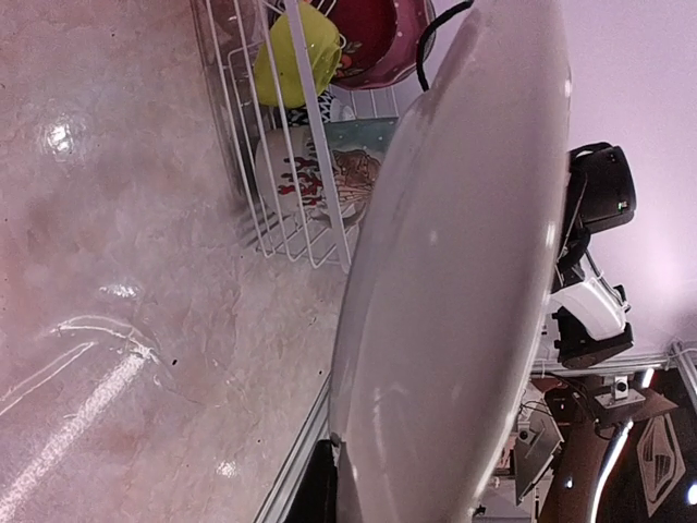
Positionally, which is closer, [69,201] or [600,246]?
[69,201]

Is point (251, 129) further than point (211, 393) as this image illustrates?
Yes

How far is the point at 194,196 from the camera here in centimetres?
31.3

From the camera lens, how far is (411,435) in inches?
2.50

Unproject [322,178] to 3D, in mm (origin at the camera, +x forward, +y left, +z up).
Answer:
(309, 22, 69)

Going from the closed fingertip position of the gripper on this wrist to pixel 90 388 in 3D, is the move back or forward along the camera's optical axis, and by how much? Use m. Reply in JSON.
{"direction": "forward", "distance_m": 0.109}

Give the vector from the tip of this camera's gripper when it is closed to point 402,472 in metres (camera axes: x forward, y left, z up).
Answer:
(-0.031, -0.008, 0.012)

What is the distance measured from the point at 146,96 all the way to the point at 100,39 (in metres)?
0.062

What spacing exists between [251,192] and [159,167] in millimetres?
124

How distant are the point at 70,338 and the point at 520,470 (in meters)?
1.000

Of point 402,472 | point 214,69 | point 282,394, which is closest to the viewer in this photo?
point 402,472

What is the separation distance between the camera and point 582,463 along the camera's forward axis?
10.905 ft

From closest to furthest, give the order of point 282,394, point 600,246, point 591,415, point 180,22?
point 180,22, point 282,394, point 600,246, point 591,415

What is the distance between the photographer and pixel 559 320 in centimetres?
51.4

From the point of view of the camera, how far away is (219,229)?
1.133 feet

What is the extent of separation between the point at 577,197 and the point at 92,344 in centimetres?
37.0

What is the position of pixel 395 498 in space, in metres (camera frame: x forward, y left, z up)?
(0.063, -0.009, -0.045)

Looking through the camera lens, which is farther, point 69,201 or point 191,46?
point 191,46

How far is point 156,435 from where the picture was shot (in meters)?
0.251

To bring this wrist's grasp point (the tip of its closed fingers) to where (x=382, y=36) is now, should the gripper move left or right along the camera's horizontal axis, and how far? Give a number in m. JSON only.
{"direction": "right", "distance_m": 0.042}

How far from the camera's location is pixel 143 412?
0.796 feet

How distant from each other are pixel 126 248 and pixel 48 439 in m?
0.143

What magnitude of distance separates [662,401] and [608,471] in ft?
12.964

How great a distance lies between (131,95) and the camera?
24.1 centimetres

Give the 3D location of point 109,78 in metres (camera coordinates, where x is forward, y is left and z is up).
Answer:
(0.219, 0.174, 0.133)

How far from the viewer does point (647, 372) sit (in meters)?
0.724

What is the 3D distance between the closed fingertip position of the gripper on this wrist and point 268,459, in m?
0.355
